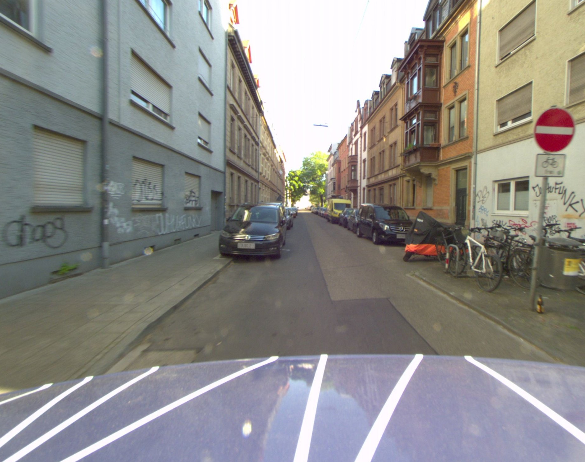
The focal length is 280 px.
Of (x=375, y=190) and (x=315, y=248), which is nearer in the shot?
(x=315, y=248)

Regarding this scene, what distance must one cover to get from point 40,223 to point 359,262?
7132 millimetres

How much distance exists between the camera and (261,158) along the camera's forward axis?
3132 centimetres

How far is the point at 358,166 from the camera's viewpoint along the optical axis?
3613 cm

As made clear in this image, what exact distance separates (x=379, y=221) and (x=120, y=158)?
924cm

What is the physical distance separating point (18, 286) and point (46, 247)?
73cm

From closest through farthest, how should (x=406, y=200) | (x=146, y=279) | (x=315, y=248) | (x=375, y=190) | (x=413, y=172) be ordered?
(x=146, y=279) < (x=315, y=248) < (x=413, y=172) < (x=406, y=200) < (x=375, y=190)

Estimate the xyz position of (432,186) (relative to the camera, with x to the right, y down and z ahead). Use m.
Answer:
(8.30, -2.58, 15.51)

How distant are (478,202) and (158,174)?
12.3 meters

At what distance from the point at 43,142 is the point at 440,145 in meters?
15.6

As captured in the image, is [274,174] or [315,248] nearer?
[315,248]

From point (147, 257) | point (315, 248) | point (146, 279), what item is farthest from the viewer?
point (315, 248)

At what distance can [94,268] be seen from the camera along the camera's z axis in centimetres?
673

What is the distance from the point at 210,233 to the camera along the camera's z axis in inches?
608

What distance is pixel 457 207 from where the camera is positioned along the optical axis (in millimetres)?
13036

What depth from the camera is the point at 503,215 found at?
9.86 meters

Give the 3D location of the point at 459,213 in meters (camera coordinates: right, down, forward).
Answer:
(8.24, -0.84, 12.87)

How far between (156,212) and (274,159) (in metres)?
38.8

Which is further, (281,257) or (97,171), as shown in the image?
(281,257)

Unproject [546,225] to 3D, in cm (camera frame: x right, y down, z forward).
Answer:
(787, -15, 781)

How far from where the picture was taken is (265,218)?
11.0 meters

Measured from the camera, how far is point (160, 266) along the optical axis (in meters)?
7.81

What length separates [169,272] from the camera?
7.23 meters
